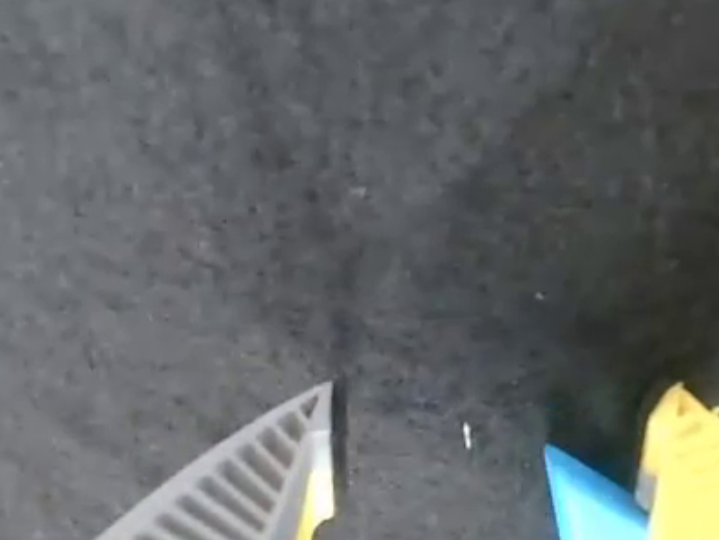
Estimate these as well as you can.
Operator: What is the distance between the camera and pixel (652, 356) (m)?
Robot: 0.112 metres
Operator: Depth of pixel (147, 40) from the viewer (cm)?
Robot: 11.3 centimetres
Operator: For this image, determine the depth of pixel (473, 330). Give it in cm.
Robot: 11.7 centimetres
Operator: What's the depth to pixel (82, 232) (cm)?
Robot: 12.6 centimetres
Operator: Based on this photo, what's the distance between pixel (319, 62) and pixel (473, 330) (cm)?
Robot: 4.2 centimetres
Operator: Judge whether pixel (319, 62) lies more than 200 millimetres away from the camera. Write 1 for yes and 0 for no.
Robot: 0
